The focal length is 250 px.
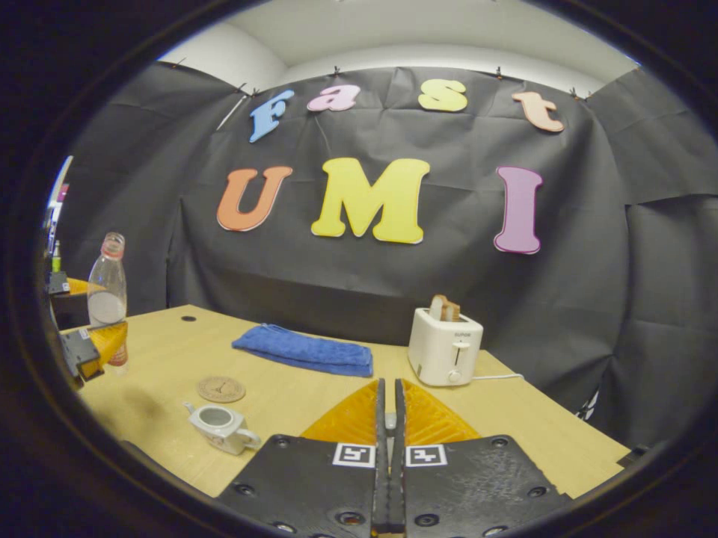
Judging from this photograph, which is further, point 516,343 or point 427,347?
point 516,343

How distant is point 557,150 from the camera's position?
47.9 cm

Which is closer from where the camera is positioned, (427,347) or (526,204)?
(427,347)

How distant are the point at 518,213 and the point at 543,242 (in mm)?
117

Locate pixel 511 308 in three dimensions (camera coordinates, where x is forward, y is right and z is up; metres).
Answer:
(0.572, 0.425, -0.126)

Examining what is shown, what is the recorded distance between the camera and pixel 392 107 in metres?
0.707

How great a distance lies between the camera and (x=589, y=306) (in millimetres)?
438

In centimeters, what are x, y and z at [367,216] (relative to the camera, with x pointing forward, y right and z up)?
(70.7, 2.3, 17.9)

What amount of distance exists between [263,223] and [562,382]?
113.6 cm

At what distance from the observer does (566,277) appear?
0.482 m

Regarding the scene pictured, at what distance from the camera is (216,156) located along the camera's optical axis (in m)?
0.859

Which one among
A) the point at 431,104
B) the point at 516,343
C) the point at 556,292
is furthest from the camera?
the point at 431,104

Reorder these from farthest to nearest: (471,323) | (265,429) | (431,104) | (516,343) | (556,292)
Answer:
(431,104)
(516,343)
(556,292)
(471,323)
(265,429)

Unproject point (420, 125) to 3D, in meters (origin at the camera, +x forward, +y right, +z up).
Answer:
(0.673, 0.190, 0.560)

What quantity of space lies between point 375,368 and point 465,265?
389mm

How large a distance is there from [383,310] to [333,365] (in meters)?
0.248

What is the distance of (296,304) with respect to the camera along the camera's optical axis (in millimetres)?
745

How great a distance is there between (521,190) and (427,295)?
1.465ft

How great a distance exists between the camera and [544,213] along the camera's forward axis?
1.686 feet

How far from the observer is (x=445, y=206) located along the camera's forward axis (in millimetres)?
636

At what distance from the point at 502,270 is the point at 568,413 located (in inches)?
18.04

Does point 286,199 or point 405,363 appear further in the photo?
point 286,199

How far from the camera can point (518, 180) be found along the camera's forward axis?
1.779 feet
